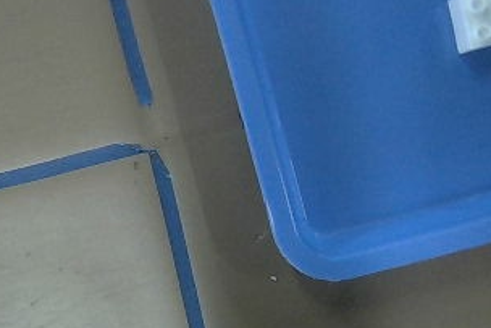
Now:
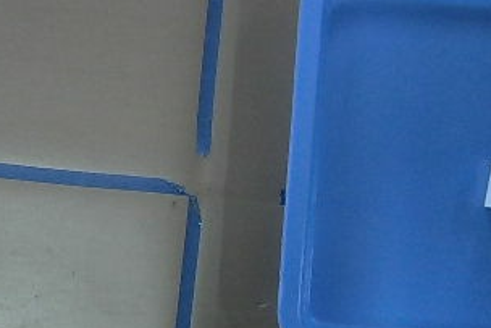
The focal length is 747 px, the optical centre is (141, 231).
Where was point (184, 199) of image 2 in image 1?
[145, 156]
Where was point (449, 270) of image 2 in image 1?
[441, 136]
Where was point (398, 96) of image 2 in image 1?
out of view
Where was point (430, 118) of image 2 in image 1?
out of view
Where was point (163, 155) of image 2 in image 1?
[108, 120]
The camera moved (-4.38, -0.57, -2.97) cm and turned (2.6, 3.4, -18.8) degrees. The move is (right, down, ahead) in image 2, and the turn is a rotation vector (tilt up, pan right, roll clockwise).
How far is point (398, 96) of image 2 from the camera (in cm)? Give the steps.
In image 1: out of view, so can't triangulate
Depth by eye ≈ 49.4 cm
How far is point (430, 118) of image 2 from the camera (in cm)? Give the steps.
In image 1: out of view, so can't triangulate
Depth by eye ≈ 49.5 cm
